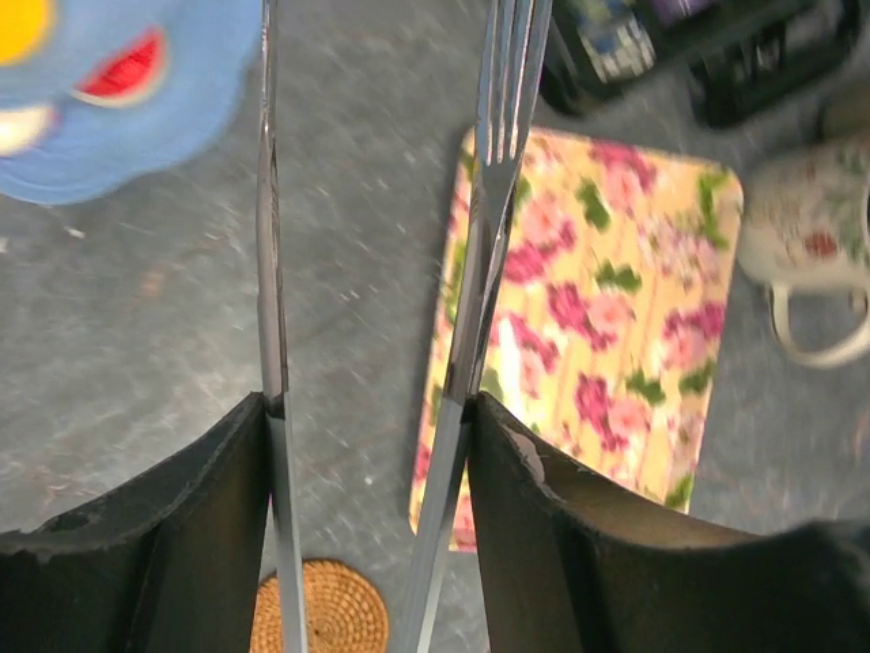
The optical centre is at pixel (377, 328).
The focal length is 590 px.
camera frame (x right, y down, z forward): where is the green-lined mug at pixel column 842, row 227 relative to the fingertip point, in inches? -> 11.1, -3.1, 7.9
